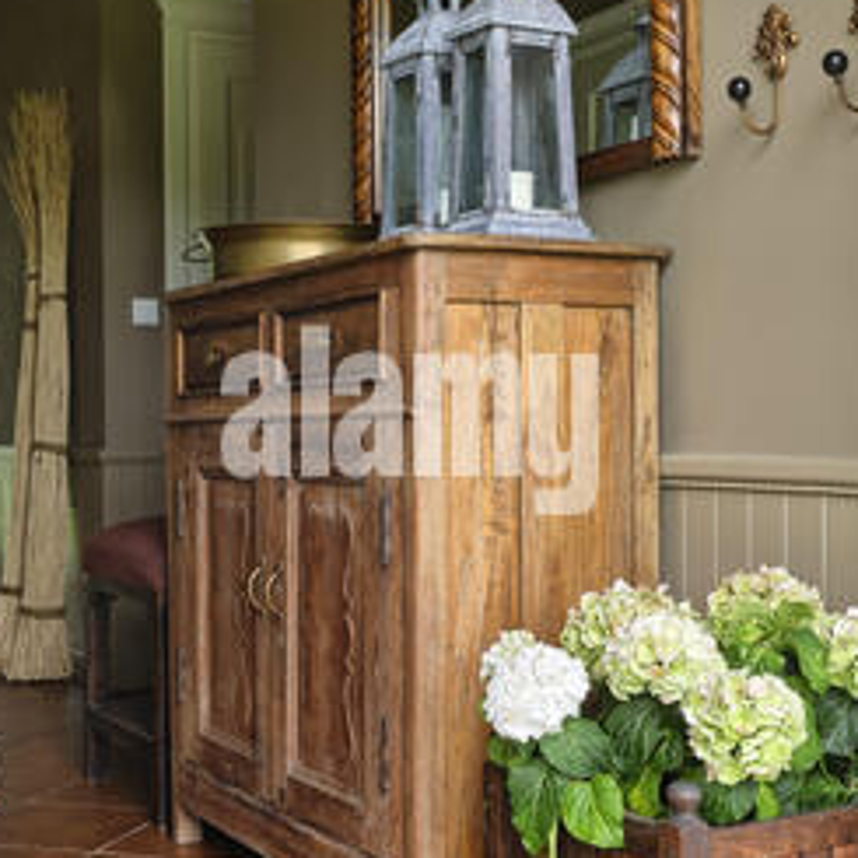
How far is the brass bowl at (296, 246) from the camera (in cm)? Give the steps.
Edge pixels: (208, 252), (375, 233)
Real size ≈ 31.6 cm
Size in pixels = √((375 - 208)² + (252 - 233)²) = 168 px
Focal length ≈ 1500 px
Distance = focal length × real size / size in pixels = 1500 × 31.6 / 168 = 282.1 cm
